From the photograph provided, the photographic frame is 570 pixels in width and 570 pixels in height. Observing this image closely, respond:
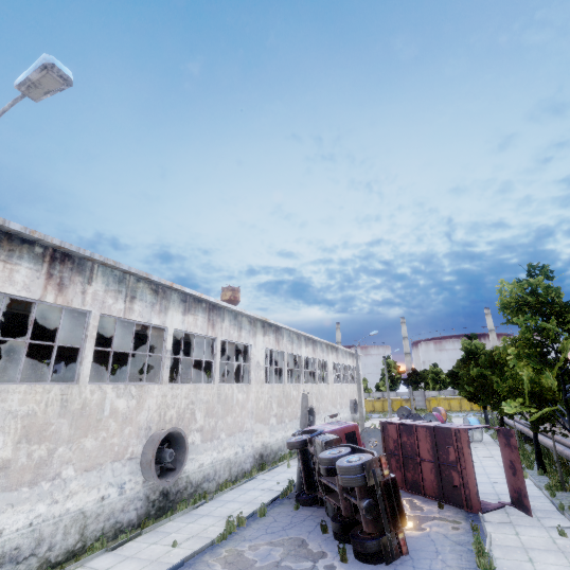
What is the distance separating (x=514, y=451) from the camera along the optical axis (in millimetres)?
13526

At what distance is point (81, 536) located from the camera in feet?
40.2

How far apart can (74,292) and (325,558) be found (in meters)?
12.3

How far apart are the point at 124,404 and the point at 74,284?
515 cm

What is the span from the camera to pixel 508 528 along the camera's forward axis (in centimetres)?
1216

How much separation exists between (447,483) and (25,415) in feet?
53.0

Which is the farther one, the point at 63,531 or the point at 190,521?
the point at 190,521

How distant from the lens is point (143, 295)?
15864 mm

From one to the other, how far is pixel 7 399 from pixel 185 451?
7.80 metres

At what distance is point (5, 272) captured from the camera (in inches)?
434

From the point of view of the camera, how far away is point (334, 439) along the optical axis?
14.1 meters

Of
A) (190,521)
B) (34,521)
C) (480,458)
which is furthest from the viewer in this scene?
(480,458)

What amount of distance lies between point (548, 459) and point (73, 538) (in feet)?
85.0

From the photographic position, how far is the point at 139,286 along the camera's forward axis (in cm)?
1570

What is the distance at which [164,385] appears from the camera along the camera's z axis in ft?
53.8

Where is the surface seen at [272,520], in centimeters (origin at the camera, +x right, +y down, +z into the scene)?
(-42, 950, 1424)

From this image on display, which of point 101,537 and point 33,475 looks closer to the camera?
point 33,475

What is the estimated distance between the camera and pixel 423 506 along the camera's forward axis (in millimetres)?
14767

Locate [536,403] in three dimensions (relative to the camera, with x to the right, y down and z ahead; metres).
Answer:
(10.52, 4.93, 13.72)

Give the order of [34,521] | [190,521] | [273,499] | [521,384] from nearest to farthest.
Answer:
[34,521] → [521,384] → [190,521] → [273,499]

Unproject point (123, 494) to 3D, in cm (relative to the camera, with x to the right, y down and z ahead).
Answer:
(-612, 800, 1386)

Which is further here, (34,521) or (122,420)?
(122,420)

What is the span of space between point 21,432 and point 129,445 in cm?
427
